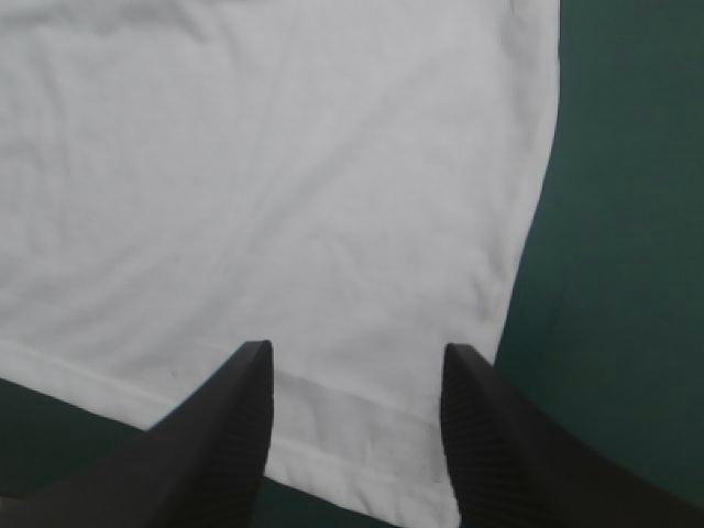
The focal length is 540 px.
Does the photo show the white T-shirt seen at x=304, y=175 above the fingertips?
Yes.

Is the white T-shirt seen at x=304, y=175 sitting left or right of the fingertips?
It's left for the white T-shirt.

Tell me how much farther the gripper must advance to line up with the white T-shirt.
Approximately 18.2 cm.

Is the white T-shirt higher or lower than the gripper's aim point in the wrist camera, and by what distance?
It's 0.2 cm up.

